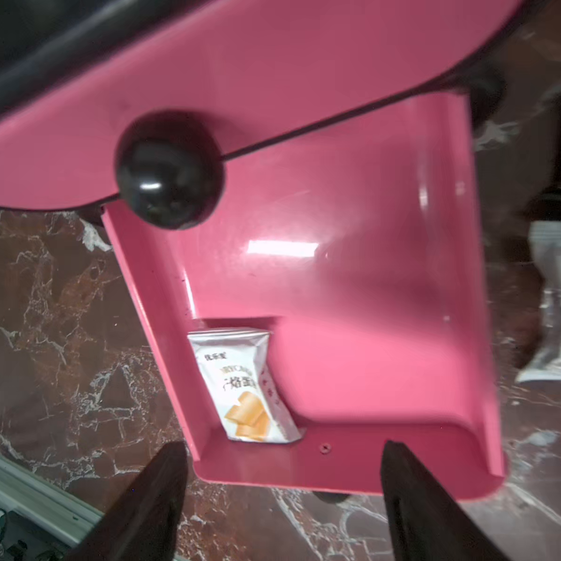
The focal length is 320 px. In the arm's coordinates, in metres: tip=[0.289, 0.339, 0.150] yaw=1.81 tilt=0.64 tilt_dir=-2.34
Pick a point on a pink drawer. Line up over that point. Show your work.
Pink drawer: pixel (352, 292)
Going straight down, the gripper lands at: (346, 381)
Offset right in the image: about 0.007 m
Offset up in the image: about 0.049 m
Image right, in the arm's axes = (cos(yaw), sin(yaw)) = (cos(1.81), sin(1.81)) = (-0.237, 0.972)
Image up, in the arm's axes = (-sin(yaw), cos(yaw)) = (-0.972, -0.237)
Move = offset right * image right + offset up * image up = 0.007 * (-0.237, 0.972) + 0.049 * (-0.972, -0.237) = (-0.049, -0.005) m
New position = tip + move = (0.289, 0.339) + (-0.049, -0.005) = (0.240, 0.334) m
Distance to move = sqrt((-0.049)^2 + (-0.005)^2) = 0.049 m
Lined up before the move (within 0.02 m)? 0.049 >= 0.02, so no
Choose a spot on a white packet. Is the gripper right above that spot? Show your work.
White packet: pixel (246, 386)
Going straight down, the gripper lands at: (346, 381)
Offset right in the image: about -0.055 m
Offset up in the image: about -0.003 m
Image right, in the arm's axes = (cos(yaw), sin(yaw)) = (cos(1.81), sin(1.81)) = (-0.237, 0.972)
Image up, in the arm's axes = (-sin(yaw), cos(yaw)) = (-0.972, -0.237)
Move = offset right * image right + offset up * image up = -0.055 * (-0.237, 0.972) + (-0.003) * (-0.972, -0.237) = (0.016, -0.053) m
New position = tip + move = (0.289, 0.339) + (0.016, -0.053) = (0.305, 0.286) m
Distance to move = sqrt(0.016^2 + (-0.053)^2) = 0.055 m
Lined up (within 0.02 m)? 0.055 >= 0.02, so no
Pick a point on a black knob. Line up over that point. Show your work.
Black knob: pixel (168, 167)
Going straight down, the gripper lands at: (346, 381)
Offset right in the image: about -0.022 m
Offset up in the image: about 0.076 m
Image right, in the arm's axes = (cos(yaw), sin(yaw)) = (cos(1.81), sin(1.81)) = (-0.237, 0.972)
Image up, in the arm's axes = (-sin(yaw), cos(yaw)) = (-0.972, -0.237)
Move = offset right * image right + offset up * image up = -0.022 * (-0.237, 0.972) + 0.076 * (-0.972, -0.237) = (-0.069, -0.039) m
New position = tip + move = (0.289, 0.339) + (-0.069, -0.039) = (0.220, 0.300) m
Distance to move = sqrt((-0.069)^2 + (-0.039)^2) = 0.079 m
Lined up before the move (within 0.02 m)? 0.079 >= 0.02, so no
